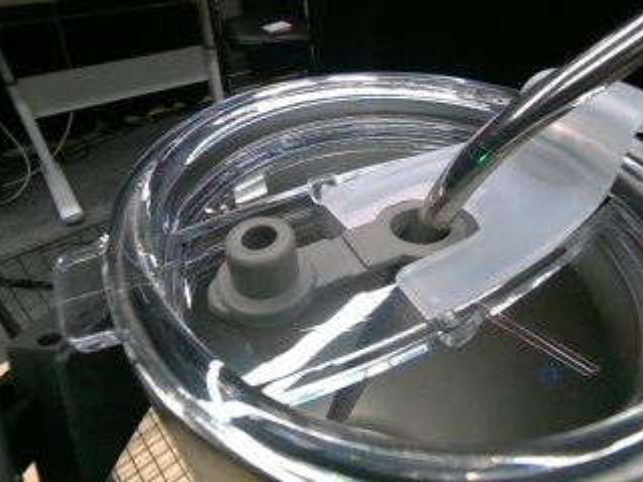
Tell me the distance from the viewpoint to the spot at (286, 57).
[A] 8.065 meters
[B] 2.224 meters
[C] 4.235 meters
[B] 2.224 meters
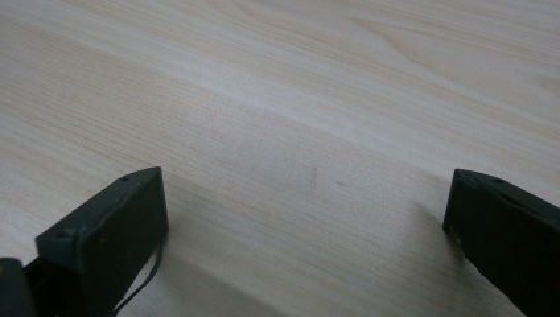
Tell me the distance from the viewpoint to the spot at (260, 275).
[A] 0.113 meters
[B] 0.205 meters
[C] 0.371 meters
[A] 0.113 meters
